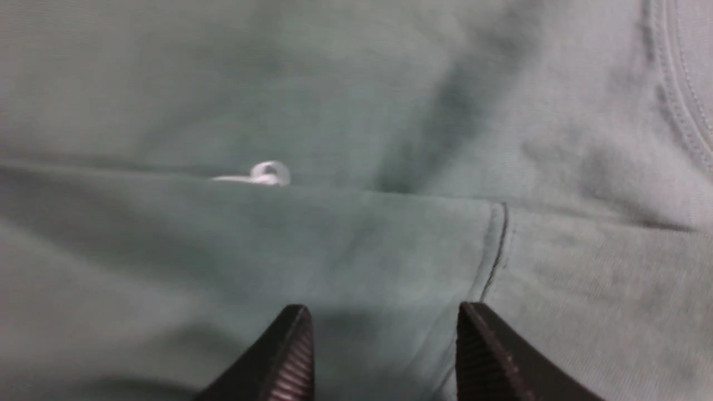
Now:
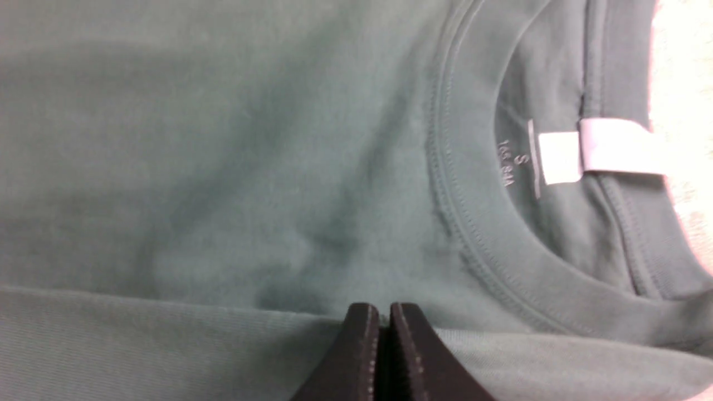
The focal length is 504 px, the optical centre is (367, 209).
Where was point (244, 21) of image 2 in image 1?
out of view
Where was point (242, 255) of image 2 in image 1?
[377, 33]
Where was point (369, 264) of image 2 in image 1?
[537, 77]
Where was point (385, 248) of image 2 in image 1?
[562, 59]
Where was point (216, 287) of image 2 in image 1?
[339, 70]
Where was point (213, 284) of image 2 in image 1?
[336, 66]
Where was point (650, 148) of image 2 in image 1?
out of view
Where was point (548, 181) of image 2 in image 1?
out of view
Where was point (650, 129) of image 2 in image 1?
out of view
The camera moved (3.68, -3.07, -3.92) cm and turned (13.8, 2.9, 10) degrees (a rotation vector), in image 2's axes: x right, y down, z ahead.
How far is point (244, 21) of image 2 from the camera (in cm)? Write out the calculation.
Same point in image 1: out of view, so can't triangulate
Estimated depth ≈ 20.1 cm
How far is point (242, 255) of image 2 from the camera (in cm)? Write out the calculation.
Same point in image 1: (377, 33)
Lens distortion: small
Corrected for the turn = (377, 33) rotated by (-13.8, -2.9, -10) degrees = (333, 163)
Parallax in y = 163 − 255 = -92 px
Pixels from centre = 163 − 209 = -46 px
Depth = (focal length × move down − pixels from centre × move ahead) ÷ parallax = (504 × (-3.07) − (-46) × (-3.92)) ÷ (-92) = (-1547.28 − 180.32) ÷ (-92) = -1727.6 ÷ (-92) = 18.8 cm
